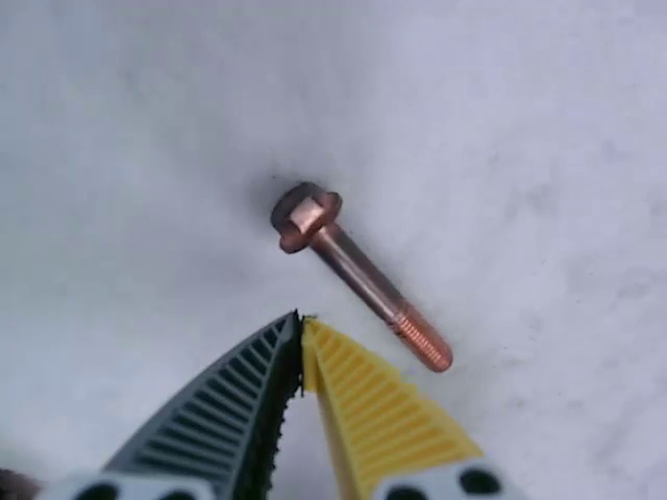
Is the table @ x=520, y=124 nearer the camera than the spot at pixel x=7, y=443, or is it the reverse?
table @ x=520, y=124
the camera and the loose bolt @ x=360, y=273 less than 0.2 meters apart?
Yes.
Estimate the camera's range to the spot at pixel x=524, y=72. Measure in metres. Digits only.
0.118
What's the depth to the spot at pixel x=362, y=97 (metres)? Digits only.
0.122
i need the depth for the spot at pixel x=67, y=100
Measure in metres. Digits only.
0.128
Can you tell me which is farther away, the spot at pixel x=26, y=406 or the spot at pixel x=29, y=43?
spot at pixel x=26, y=406
